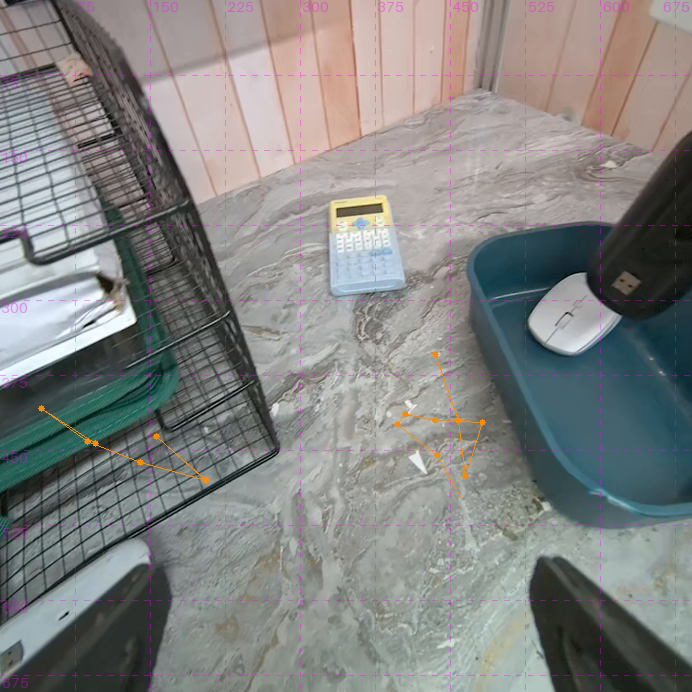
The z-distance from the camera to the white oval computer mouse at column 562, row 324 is 0.34 m.
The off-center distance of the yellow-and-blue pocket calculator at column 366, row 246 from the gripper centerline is 0.02 m right.
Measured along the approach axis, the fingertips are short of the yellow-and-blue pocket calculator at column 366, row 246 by 0.38 m.
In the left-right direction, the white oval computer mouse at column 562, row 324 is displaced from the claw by 0.19 m right.
